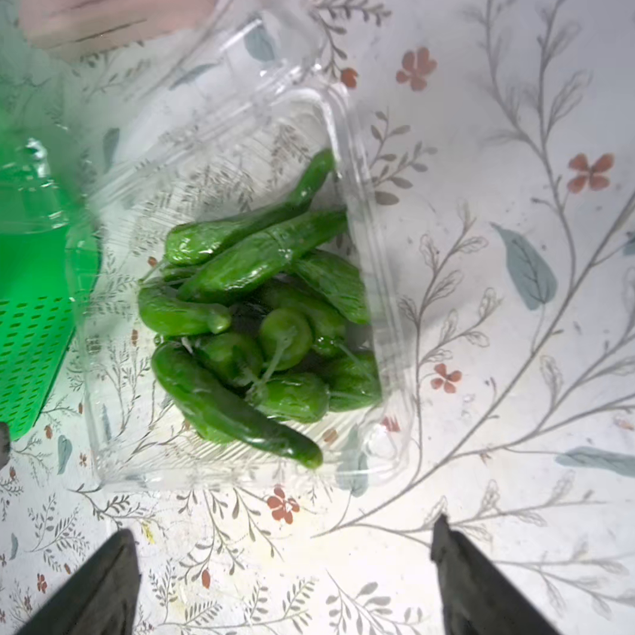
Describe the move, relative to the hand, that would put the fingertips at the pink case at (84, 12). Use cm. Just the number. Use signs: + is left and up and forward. 12.9, 13.7, 23.5
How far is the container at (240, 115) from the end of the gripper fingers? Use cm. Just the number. 20.8
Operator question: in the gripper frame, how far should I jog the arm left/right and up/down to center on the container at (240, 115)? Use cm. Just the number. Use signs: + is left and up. 3.1, 8.5
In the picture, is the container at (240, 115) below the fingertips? no
